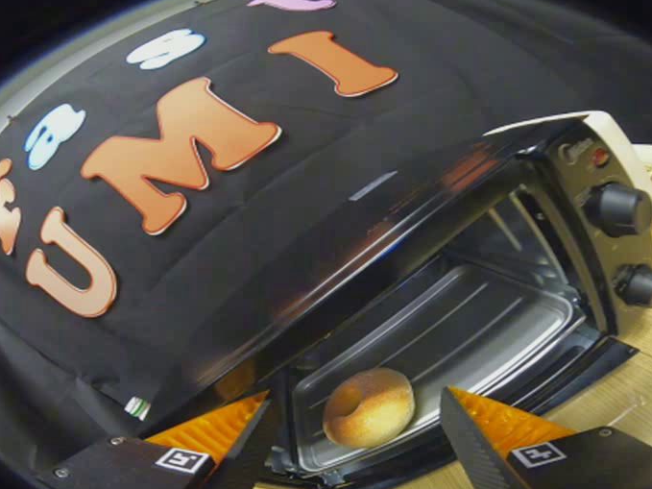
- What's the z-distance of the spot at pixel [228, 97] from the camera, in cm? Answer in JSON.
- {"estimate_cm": 57.1}
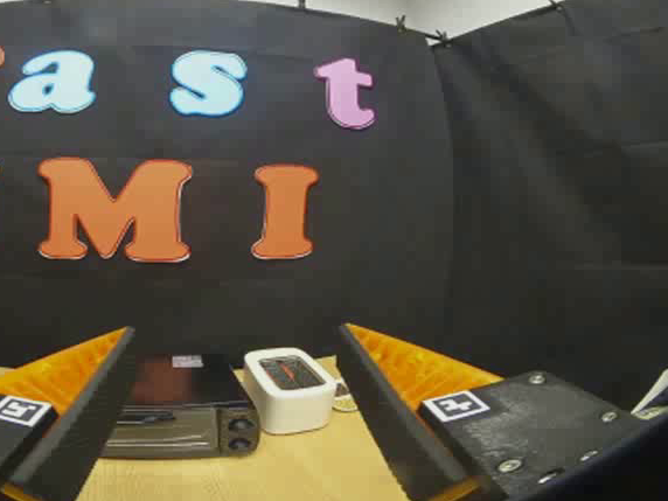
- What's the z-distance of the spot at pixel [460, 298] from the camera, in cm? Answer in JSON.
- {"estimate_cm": 133.8}
